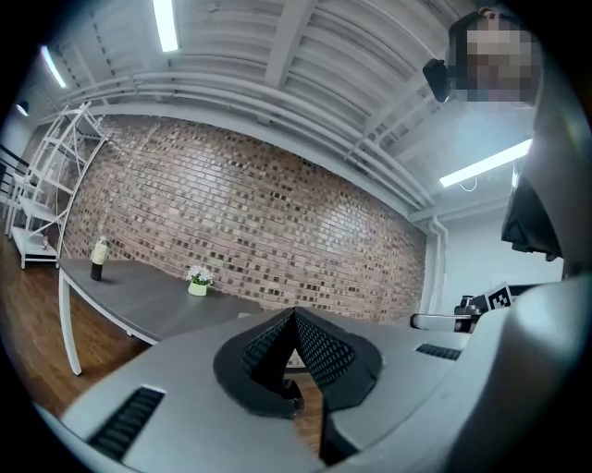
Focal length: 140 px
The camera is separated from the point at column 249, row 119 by 1.40 metres.
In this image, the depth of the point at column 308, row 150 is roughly 1.60 metres.
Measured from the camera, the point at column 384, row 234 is 1.84 metres away.
